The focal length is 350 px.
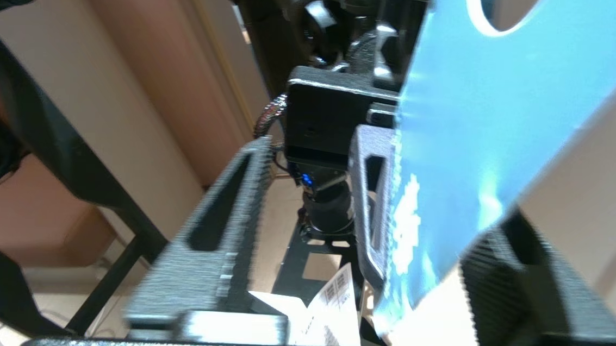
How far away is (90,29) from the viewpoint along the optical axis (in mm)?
1148

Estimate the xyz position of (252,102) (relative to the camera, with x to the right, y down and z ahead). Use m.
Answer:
(-0.219, -0.272, 1.356)

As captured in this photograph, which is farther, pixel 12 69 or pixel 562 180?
pixel 562 180

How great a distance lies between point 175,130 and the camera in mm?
1424

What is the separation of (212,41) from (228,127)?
0.32 metres

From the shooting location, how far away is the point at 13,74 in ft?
0.80

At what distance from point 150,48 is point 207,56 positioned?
19.7 cm

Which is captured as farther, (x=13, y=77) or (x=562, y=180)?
(x=562, y=180)

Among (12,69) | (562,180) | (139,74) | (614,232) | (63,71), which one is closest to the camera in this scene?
(12,69)

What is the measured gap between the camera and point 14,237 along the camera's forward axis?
1.06 metres

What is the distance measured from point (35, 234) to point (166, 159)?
1.553 feet

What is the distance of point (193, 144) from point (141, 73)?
0.33m

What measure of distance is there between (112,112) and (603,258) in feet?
4.43

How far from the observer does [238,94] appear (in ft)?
4.30

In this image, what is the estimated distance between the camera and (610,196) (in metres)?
0.48

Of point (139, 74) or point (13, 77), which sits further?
point (139, 74)

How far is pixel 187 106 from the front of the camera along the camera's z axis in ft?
4.39

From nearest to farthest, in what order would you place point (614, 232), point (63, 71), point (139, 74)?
point (614, 232)
point (63, 71)
point (139, 74)

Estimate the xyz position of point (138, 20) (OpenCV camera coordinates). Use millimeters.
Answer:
(-554, -499, 1149)

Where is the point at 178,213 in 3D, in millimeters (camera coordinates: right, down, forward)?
(-521, 162, 1415)

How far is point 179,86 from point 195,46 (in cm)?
18.5

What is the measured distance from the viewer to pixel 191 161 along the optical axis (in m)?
1.52

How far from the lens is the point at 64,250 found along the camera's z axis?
41.55 inches
